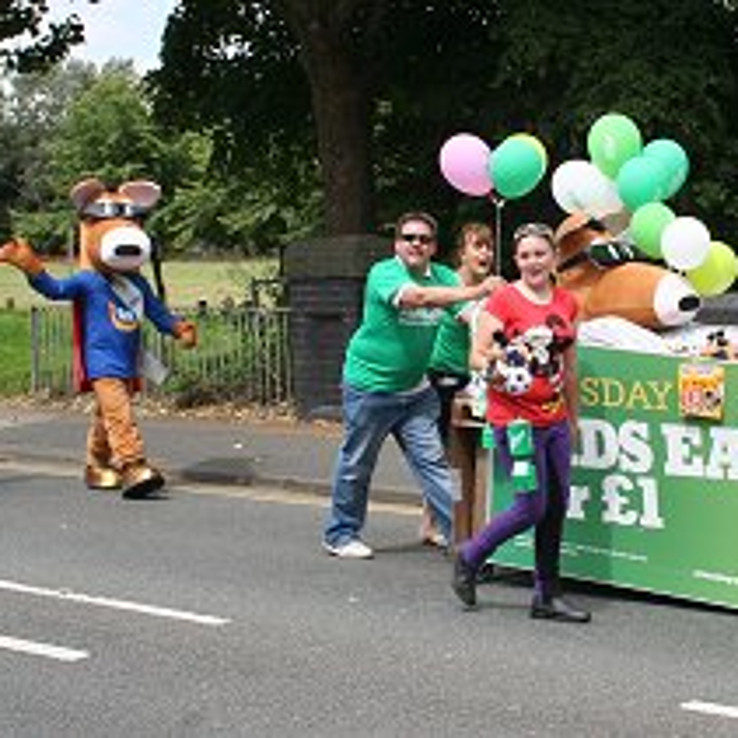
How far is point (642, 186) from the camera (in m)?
8.07
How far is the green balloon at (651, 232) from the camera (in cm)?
800.8
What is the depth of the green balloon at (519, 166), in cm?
817.2
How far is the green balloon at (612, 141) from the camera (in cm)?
833.6
